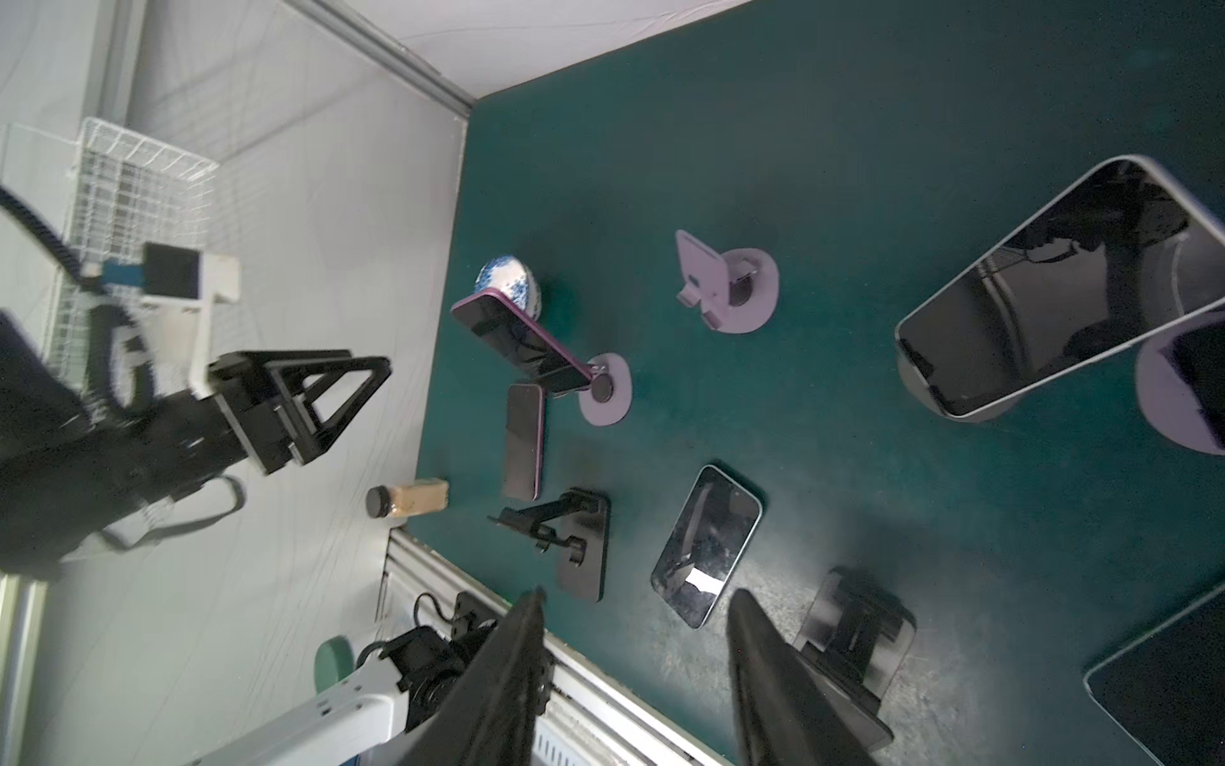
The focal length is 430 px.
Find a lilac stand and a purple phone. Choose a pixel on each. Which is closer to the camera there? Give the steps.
Lilac stand: pixel (746, 291), depth ≈ 44.2 cm
Purple phone: pixel (487, 312), depth ≈ 39.7 cm
Comparison: 39.7 < 44.2
Closer to the camera: purple phone
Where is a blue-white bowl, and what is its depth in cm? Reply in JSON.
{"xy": [504, 275], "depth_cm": 60.2}
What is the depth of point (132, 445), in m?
0.257
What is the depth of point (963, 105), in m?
0.358
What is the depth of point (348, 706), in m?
0.412
